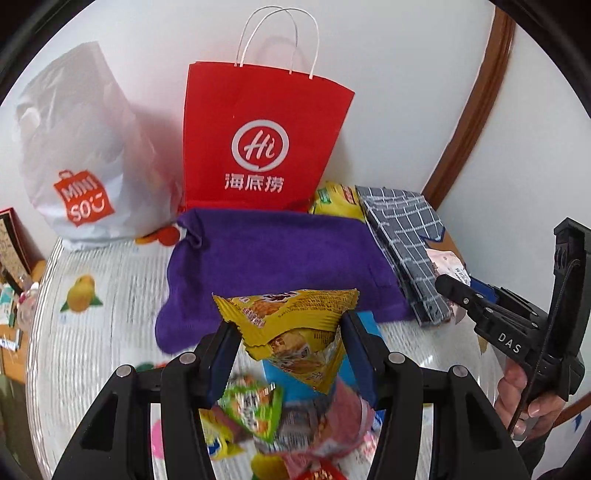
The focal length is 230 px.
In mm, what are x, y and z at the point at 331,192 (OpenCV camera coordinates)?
(85, -136, 463)

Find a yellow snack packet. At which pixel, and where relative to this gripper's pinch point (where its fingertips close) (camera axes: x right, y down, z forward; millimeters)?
(295,332), offset (2, 0, -32)

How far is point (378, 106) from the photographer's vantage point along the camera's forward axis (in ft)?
1.29

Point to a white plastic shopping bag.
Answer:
(81, 159)

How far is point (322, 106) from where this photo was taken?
10.31 inches

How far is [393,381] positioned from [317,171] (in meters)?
0.34

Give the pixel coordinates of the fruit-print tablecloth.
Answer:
(96, 332)

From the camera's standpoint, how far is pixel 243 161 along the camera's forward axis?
0.31 meters

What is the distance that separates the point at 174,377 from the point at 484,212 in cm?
73.5

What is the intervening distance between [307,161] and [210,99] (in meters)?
0.17

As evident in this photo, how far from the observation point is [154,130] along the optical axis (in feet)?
1.02

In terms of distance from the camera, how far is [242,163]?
0.31 metres

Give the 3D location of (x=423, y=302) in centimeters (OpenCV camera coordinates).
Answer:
(22.9, 7.9, 34.0)

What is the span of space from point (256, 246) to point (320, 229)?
0.13 metres

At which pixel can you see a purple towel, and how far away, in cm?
(273, 259), 36.3 cm

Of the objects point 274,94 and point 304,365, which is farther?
point 274,94

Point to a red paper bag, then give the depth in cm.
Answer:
(262,140), 29.2 cm

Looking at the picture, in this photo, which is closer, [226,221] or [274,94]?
[274,94]

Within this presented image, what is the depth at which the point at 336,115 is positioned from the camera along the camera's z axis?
0.28 meters

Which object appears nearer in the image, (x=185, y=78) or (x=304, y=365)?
(x=304, y=365)

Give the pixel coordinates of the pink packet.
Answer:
(444, 260)

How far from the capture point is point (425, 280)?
1.256ft

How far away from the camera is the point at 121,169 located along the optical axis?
211 mm
